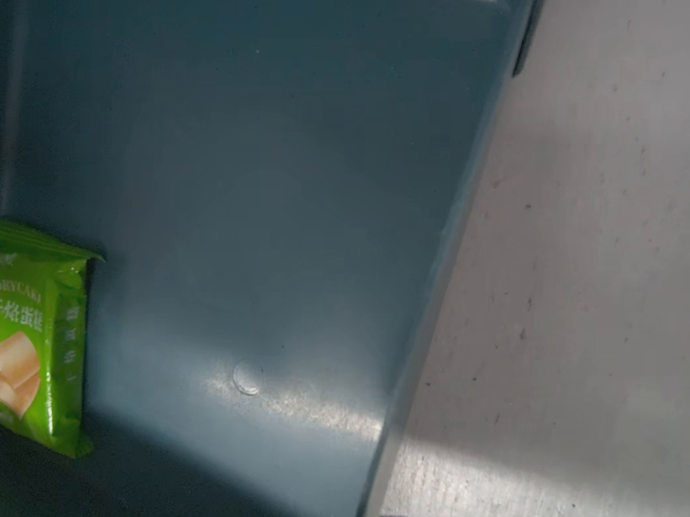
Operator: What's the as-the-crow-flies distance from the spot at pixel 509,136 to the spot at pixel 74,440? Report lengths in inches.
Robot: 7.2 in
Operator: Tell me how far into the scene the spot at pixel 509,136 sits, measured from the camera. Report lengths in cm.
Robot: 13.3 cm
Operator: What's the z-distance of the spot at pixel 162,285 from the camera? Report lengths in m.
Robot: 0.151 m
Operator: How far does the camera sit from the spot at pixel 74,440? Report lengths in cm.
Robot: 16.0 cm
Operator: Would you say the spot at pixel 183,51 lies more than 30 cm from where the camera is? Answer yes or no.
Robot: no
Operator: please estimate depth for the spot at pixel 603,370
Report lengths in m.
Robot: 0.132 m
